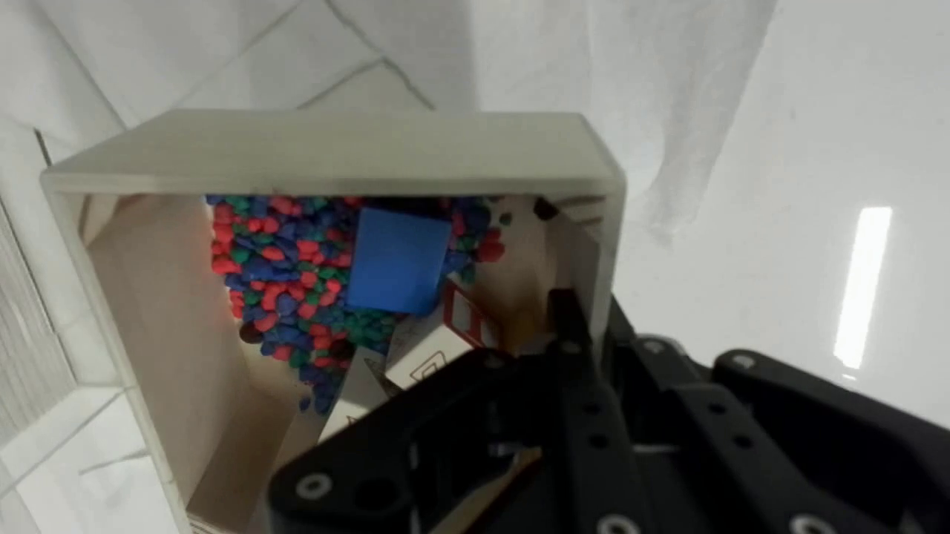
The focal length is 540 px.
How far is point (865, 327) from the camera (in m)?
0.257
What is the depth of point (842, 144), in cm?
22.7
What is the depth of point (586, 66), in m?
0.226
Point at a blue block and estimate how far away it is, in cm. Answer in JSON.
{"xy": [401, 245], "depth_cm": 20.0}
